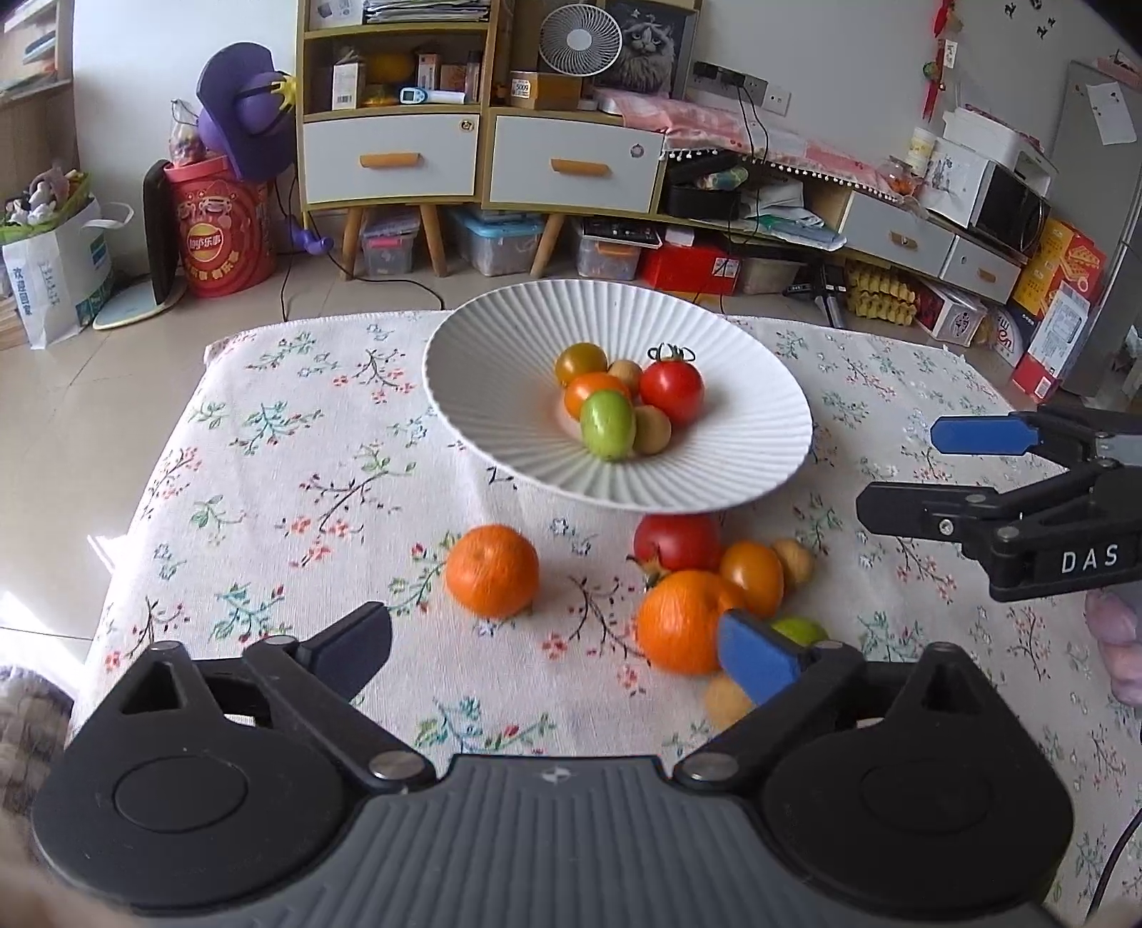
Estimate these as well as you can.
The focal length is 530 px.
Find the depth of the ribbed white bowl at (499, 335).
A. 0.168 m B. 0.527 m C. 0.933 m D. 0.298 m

D.

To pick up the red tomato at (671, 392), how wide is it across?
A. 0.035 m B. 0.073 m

A.

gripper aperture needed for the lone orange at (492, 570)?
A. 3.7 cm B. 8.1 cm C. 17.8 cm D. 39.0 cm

A.

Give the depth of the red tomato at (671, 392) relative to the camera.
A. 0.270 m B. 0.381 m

A.

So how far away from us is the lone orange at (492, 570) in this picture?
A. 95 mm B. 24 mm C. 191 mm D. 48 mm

C.

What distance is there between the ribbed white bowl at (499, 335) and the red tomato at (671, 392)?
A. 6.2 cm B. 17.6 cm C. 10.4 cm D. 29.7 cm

C.

